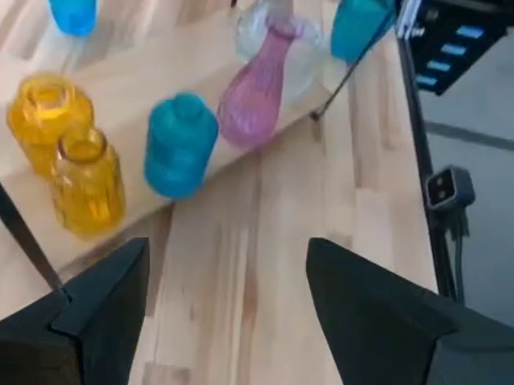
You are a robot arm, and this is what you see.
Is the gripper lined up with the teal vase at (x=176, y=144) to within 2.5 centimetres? No
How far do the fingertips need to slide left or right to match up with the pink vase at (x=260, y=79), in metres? That's 0.050 metres to the right.
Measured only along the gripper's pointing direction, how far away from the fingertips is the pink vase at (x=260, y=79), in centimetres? About 30.9 centimetres.
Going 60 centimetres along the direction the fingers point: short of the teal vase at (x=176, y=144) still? No
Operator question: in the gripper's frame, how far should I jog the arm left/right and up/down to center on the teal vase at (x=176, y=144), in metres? The gripper should go 0.029 metres to the left and 0.026 metres down.
